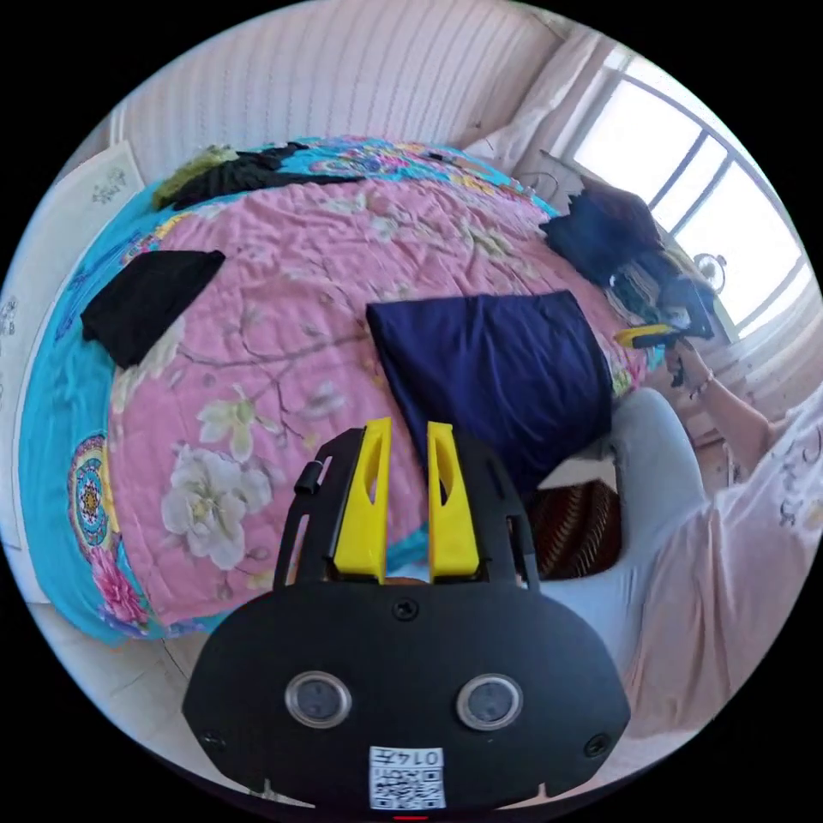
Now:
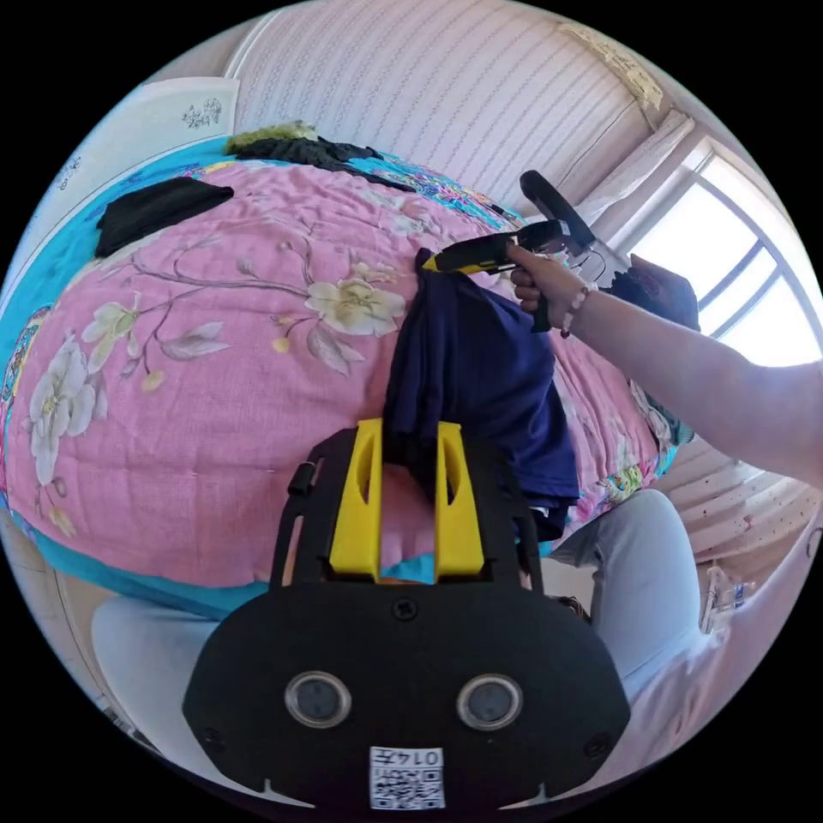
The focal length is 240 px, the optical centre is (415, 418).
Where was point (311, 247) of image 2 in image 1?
[345, 293]
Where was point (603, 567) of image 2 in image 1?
[618, 456]
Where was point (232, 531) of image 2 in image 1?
[410, 496]
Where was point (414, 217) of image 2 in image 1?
[385, 214]
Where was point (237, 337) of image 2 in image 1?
[348, 387]
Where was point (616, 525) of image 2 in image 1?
[618, 419]
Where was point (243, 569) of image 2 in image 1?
[420, 514]
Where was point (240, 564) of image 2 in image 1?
[418, 512]
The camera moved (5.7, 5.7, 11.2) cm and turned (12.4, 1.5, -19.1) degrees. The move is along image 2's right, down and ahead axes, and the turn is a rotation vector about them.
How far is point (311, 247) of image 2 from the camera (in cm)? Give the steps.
Same point in image 1: (345, 293)
Lens distortion: too large to triangulate
Depth by eye ≈ 20.4 cm
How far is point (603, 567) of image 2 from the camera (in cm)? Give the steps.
Same point in image 1: (618, 456)
Lens distortion: too large to triangulate
Depth by eye ≈ 28.4 cm
